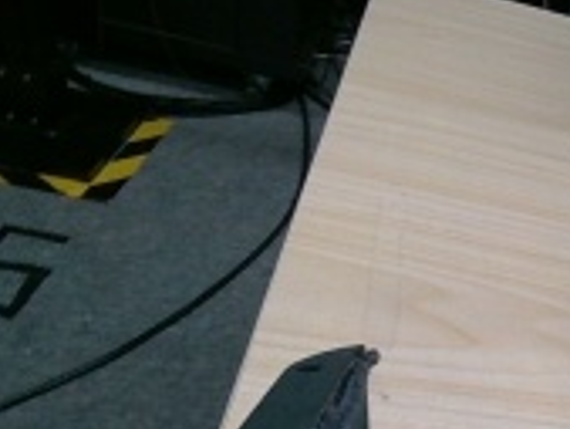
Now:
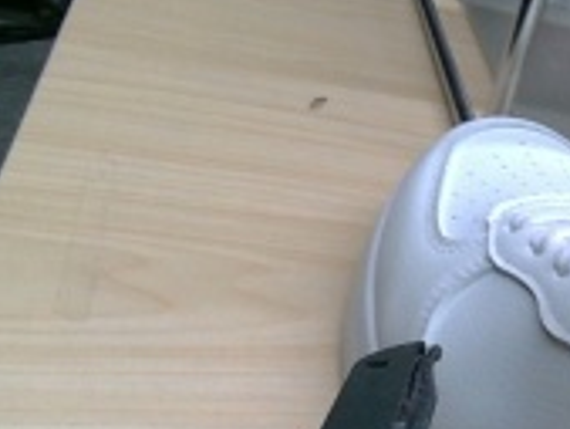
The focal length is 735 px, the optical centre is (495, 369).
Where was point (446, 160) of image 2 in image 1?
out of view
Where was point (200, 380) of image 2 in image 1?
[515, 425]
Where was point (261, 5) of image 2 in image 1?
[519, 62]
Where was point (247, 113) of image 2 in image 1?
[523, 158]
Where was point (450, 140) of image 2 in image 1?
out of view
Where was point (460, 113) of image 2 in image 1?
out of view
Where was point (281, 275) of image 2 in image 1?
out of view
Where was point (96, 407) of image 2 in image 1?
out of view
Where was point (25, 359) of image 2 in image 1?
hidden
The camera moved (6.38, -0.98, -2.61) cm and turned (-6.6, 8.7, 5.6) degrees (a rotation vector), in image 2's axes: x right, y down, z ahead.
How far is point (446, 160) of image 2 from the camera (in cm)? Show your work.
Match in image 1: out of view, so can't triangulate
Estimated depth ≈ 23.1 cm
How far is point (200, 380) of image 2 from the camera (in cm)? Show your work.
Match in image 1: (515, 425)
Lens distortion: small
Without the rotation = (515, 425) rotated by (6.6, -8.7, -5.6) degrees = (404, 344)
Shift in x = 404 − 200 = 204 px
Pixels from centre = 404 − 495 = -91 px
Depth = (focal length × move right − pixels from centre × move ahead) ÷ shift = (735 × 6.38 − (-91) × (-2.61)) ÷ 204 = (4689.3 − 237.51) ÷ 204 = 4451.79 ÷ 204 = 21.8 cm
